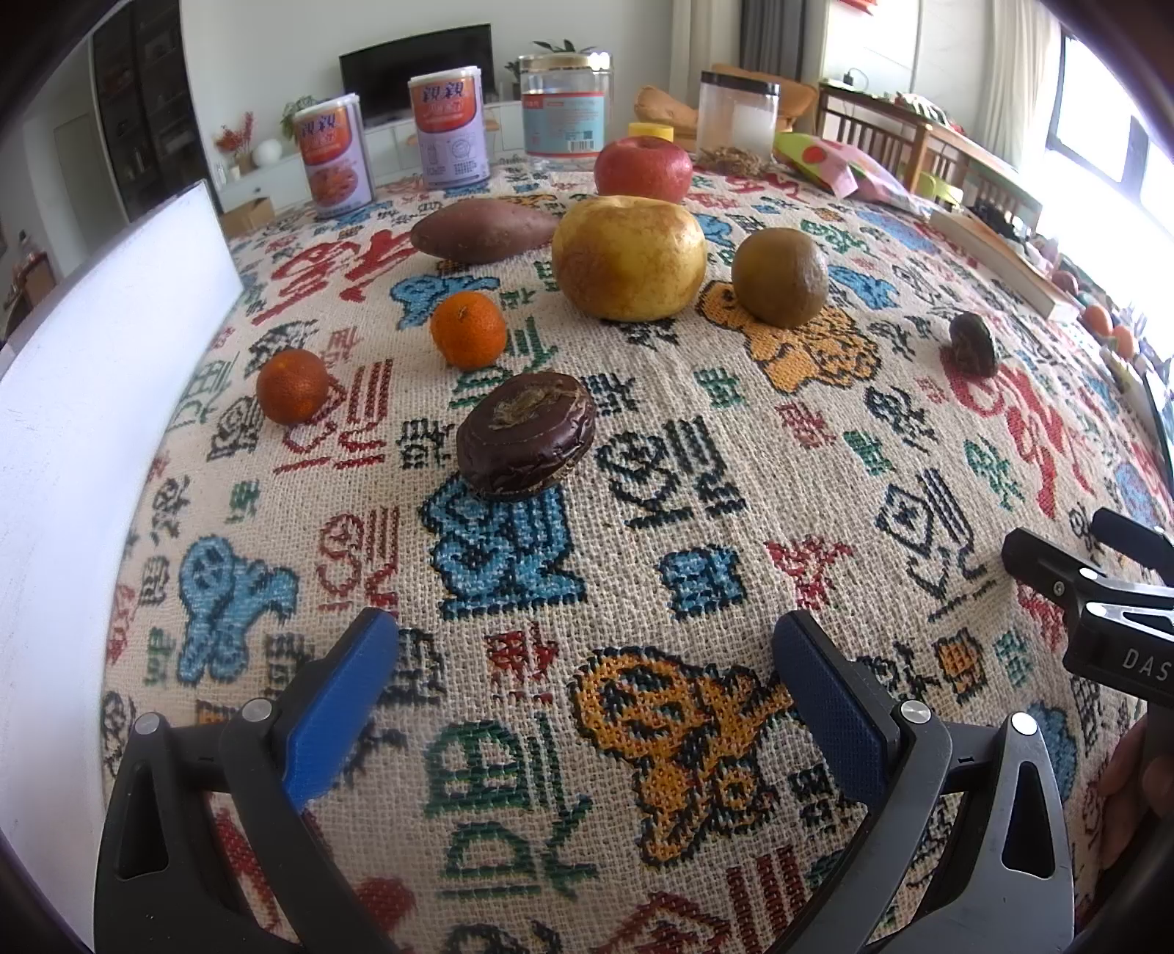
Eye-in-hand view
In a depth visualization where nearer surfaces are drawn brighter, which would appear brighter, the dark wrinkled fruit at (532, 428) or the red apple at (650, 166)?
the dark wrinkled fruit

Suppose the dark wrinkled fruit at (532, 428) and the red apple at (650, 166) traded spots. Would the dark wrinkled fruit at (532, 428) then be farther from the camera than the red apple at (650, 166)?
yes

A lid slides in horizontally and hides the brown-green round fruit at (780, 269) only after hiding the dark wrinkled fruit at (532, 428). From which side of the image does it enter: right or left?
left

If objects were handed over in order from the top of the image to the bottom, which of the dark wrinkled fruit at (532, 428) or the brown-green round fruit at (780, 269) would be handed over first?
the brown-green round fruit

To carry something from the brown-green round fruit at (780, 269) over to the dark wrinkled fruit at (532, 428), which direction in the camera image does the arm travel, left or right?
left

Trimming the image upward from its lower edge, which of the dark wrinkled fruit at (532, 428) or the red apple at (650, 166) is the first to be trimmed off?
the dark wrinkled fruit

